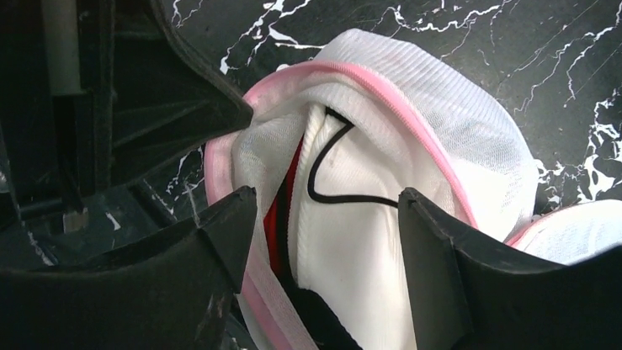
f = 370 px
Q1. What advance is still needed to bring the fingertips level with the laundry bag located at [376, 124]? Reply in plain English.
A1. The fingertips would draw even with the laundry bag located at [376, 124] after a forward move of 2.2 cm.

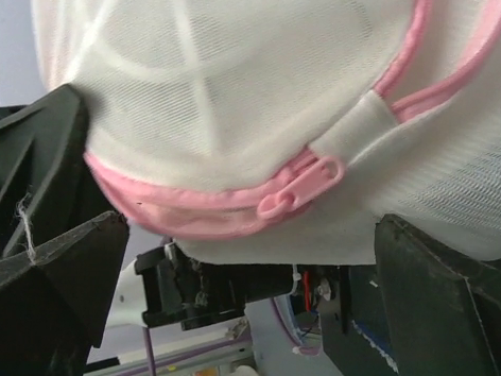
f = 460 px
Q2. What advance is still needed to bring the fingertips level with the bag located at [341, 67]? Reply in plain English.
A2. The fingertips would draw even with the bag after a forward move of 2.0 cm.

